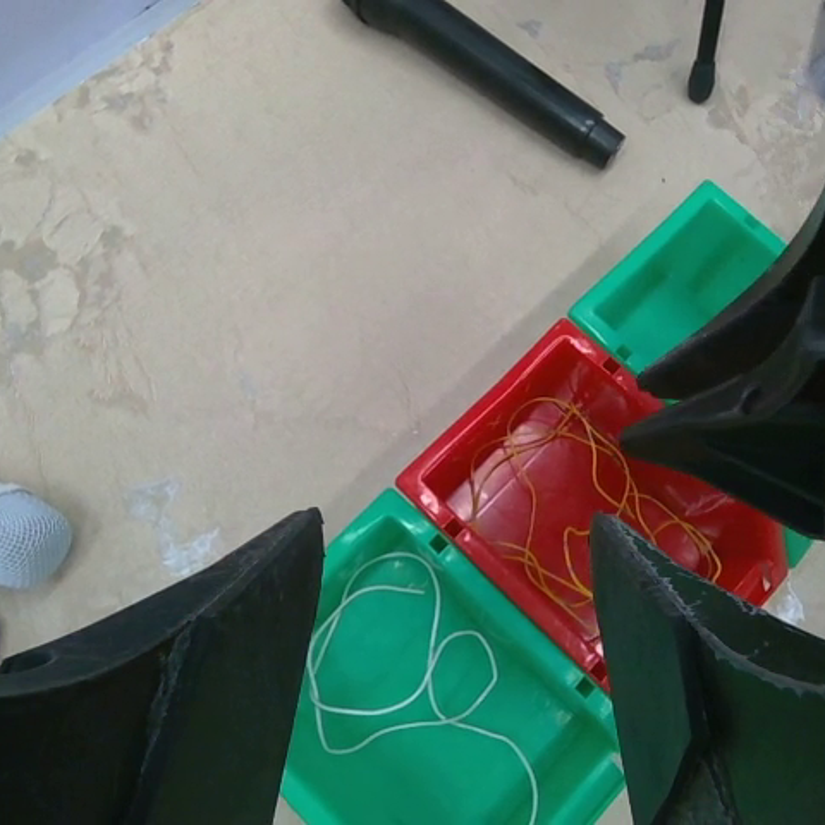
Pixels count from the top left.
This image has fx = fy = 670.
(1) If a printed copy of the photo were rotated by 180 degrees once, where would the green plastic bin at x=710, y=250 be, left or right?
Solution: left
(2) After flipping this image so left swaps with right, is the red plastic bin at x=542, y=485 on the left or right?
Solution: left
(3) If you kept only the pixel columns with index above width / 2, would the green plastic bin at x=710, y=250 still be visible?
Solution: yes
